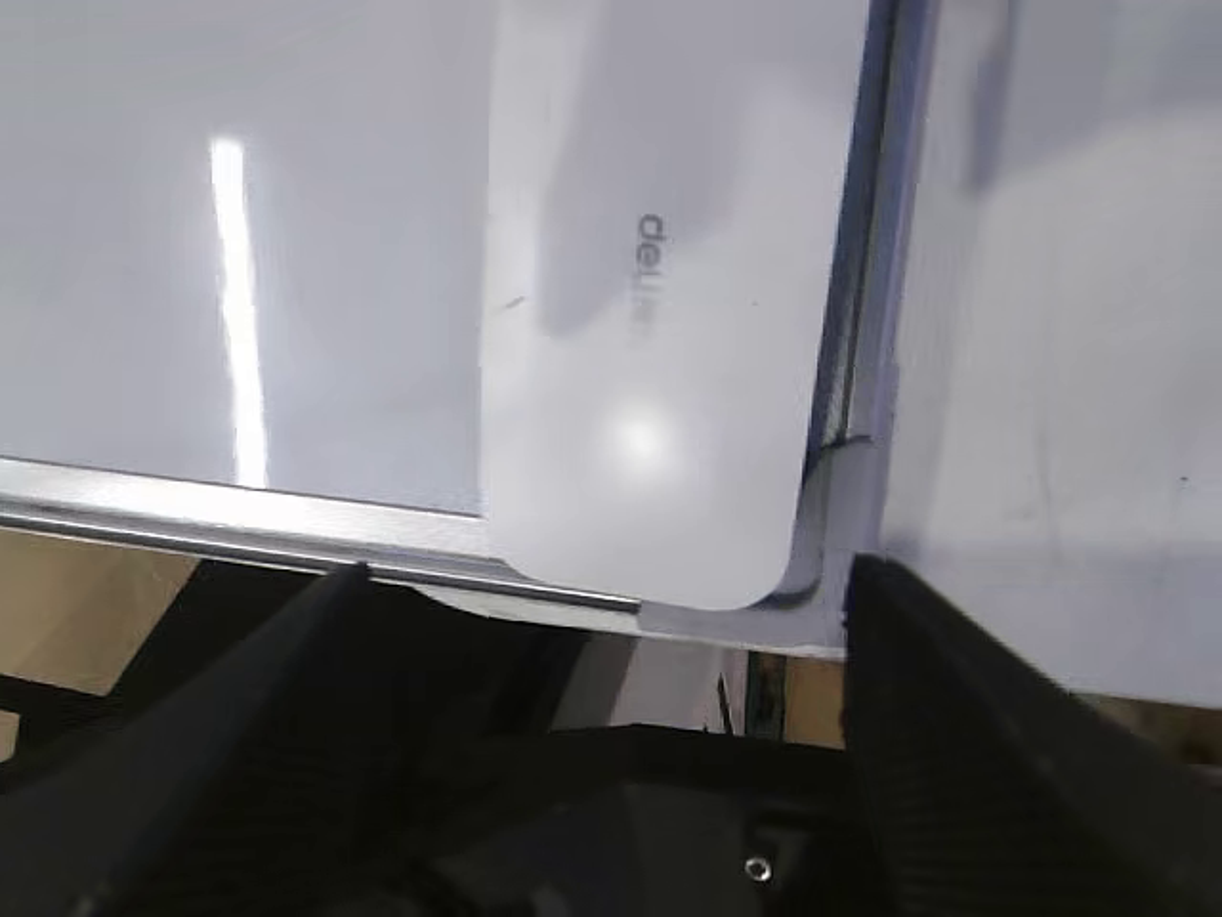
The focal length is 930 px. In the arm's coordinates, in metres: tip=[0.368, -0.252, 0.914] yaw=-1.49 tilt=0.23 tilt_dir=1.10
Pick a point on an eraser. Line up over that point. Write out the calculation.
Eraser: pixel (657, 325)
Going straight down, the gripper lands at: (659, 470)
Error right in the image ≈ -0.001 m
Error up in the image ≈ 0.027 m
Image right, in the arm's axes = (cos(yaw), sin(yaw)) = (cos(-1.49), sin(-1.49)) = (0.081, -0.997)
Image up, in the arm's axes = (-sin(yaw), cos(yaw)) = (0.997, 0.081)
Move = error right · image right + error up · image up = -0.001 · (0.081, -0.997) + 0.027 · (0.997, 0.081) = (0.027, 0.003) m
Goal = tip + move = (0.368, -0.252) + (0.027, 0.003) = (0.395, -0.249) m
Length of the move = √(0.027² + 0.003²) = 0.027 m
Lined up to begin with (within 0.02 m)? 0.027 ≥ 0.02, so no
